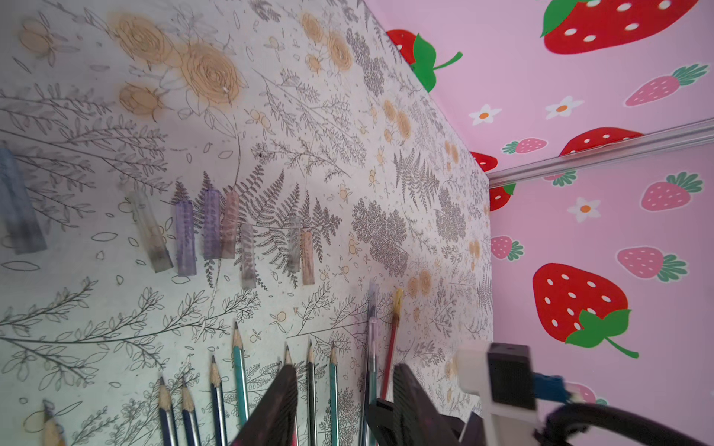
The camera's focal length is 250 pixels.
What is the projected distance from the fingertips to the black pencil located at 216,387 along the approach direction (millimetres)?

Estimated 44 millimetres.

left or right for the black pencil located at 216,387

Hmm, left.

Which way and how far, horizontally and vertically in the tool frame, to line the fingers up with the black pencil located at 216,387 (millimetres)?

Move 89 millimetres left and 77 millimetres down.

